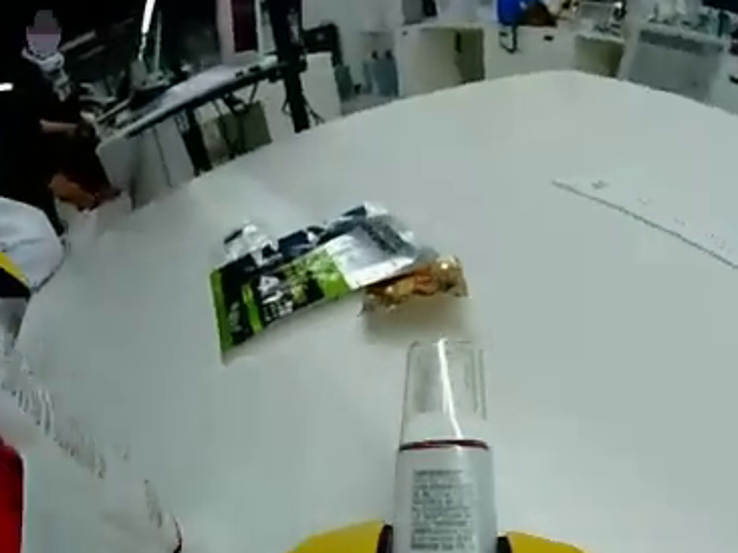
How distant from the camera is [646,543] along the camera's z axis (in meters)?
0.117

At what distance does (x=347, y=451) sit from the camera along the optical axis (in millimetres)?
190

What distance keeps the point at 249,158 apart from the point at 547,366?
563 millimetres

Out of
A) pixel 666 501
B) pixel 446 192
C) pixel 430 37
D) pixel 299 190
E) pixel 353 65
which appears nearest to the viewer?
pixel 666 501

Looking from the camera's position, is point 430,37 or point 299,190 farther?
point 430,37

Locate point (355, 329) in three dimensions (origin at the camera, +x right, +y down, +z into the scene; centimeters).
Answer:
(-0.8, 3.2, 25.8)

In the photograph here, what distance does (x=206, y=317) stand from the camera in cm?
30.6

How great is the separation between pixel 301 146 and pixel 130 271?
308 millimetres

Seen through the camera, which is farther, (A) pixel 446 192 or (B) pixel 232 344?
(A) pixel 446 192

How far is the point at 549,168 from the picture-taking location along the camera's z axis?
1.317 feet

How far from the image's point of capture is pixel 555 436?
0.557 feet

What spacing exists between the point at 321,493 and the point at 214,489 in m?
0.059

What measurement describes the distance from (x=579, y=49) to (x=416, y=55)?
1803 mm

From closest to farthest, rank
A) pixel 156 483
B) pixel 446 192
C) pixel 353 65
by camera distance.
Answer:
pixel 156 483, pixel 446 192, pixel 353 65

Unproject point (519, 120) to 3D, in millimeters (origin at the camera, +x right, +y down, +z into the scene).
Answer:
(204, -230, 554)

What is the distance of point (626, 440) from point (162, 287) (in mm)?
377

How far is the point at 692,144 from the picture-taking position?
0.436 m

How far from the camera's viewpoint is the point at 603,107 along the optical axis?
58.4 cm

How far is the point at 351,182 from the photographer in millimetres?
449

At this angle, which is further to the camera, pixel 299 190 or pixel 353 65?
pixel 353 65

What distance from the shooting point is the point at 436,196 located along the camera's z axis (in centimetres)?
38.3

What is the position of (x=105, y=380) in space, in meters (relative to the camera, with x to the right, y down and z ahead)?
(-0.207, 0.069, 0.275)

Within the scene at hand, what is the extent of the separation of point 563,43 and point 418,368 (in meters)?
2.664
